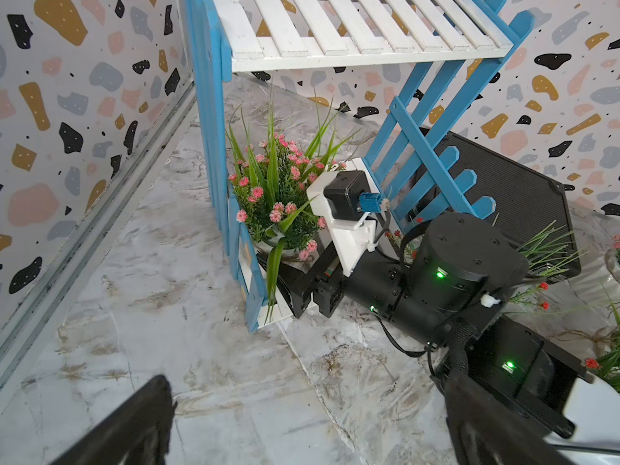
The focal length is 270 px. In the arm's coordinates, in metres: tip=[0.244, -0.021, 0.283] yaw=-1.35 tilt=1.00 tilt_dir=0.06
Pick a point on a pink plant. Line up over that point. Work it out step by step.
Pink plant: at (278, 199)
Where the gripper would land: (253, 392)
Gap right in the picture: about -0.002 m
Gap up in the picture: about 0.149 m
Picture right, in the arm's axes = (cos(yaw), sin(yaw)) = (cos(-1.35), sin(-1.35)) = (0.219, -0.976)
Picture up, in the arm's axes = (-sin(yaw), cos(yaw)) = (0.976, 0.219)
Move = gap right * picture right + gap up * picture up = -0.002 * (0.219, -0.976) + 0.149 * (0.976, 0.219) = (0.145, 0.035) m
Target = tip + move = (0.244, -0.021) + (0.145, 0.035) = (0.389, 0.014) m
Length of the move = sqrt(0.145^2 + 0.035^2) = 0.149 m
Lined up before moving (within 0.02 m)? 0.149 >= 0.02, so no
